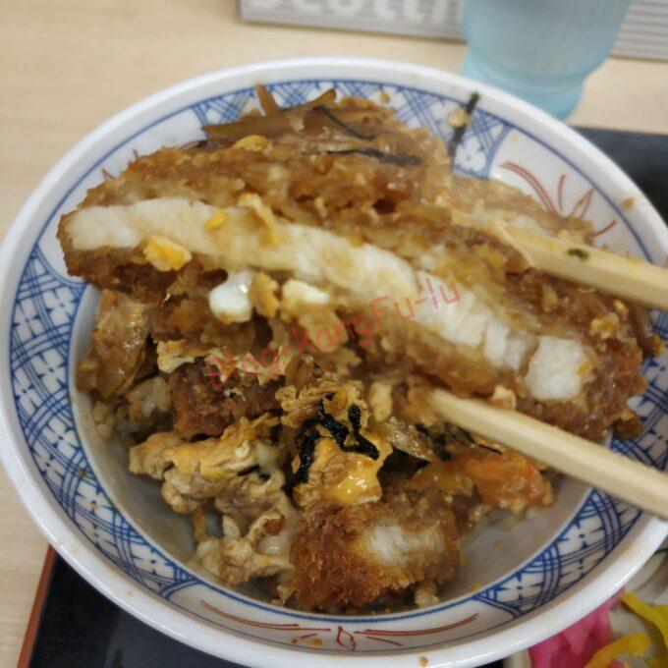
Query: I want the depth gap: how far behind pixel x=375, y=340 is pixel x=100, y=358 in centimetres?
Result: 5.4 centimeters
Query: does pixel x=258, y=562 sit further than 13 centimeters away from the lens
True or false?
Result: true
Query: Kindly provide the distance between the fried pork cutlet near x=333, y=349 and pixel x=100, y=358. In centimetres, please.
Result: 7.8 centimeters
